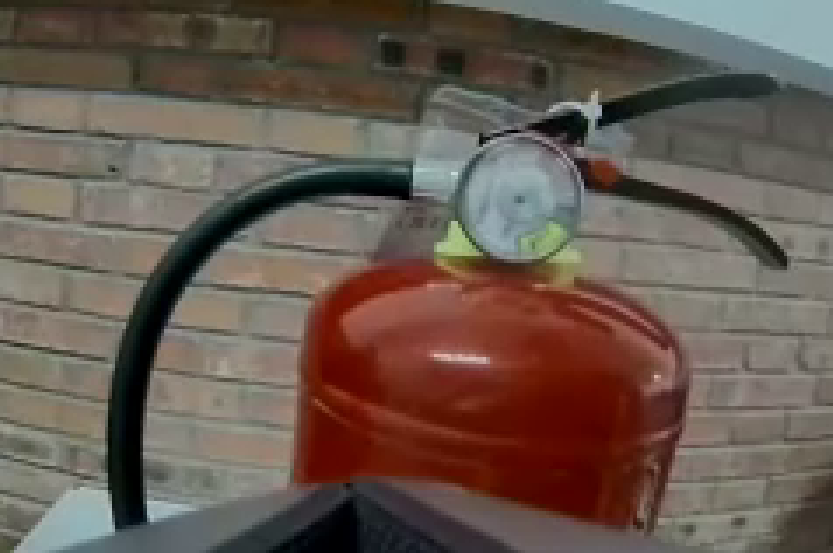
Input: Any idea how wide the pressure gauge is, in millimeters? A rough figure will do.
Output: approx. 37 mm
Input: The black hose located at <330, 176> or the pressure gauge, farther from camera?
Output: the black hose
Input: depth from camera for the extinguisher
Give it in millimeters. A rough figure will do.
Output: approx. 129 mm
